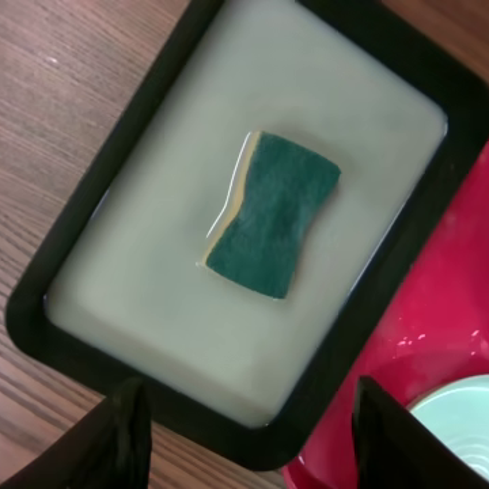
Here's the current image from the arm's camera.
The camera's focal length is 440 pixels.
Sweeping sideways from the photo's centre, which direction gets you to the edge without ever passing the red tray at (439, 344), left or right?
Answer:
left
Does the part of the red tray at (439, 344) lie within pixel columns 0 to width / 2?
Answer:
no
